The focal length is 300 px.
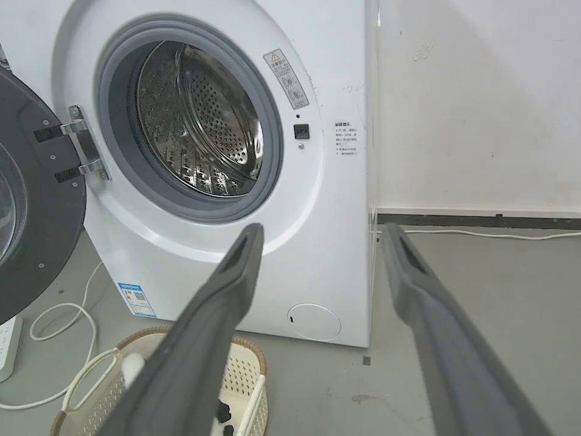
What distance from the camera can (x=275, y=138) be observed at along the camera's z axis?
18.72 inches

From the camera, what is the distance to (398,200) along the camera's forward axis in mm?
976

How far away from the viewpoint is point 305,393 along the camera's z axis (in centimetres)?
57.4

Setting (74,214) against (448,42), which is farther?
(448,42)

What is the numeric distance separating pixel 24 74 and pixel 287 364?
73.0 centimetres

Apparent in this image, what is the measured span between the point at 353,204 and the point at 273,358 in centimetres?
40.8

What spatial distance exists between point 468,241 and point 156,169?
887mm

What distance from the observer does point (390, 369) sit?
23.06 inches

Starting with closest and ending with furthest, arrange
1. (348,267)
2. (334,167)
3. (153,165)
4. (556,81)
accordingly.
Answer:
(334,167) → (348,267) → (153,165) → (556,81)

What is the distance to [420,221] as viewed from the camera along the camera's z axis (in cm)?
97.9

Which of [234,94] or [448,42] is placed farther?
[448,42]

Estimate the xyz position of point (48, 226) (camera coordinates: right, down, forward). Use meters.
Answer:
(-0.417, 0.016, 0.547)

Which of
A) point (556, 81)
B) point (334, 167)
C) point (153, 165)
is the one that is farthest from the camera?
point (556, 81)

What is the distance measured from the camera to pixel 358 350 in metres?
0.64

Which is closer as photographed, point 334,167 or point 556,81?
point 334,167

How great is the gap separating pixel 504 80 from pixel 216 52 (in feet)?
2.40

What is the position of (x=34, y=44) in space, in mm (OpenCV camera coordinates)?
(-415, -281, 524)

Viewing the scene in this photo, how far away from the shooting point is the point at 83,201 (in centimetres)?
58.8

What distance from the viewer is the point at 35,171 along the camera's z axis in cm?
51.6

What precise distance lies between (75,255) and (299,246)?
1.06 m

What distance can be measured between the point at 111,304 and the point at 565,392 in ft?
3.66

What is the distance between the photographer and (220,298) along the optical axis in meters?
0.09

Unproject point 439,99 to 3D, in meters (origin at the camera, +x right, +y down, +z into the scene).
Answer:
(0.410, -0.327, 0.810)
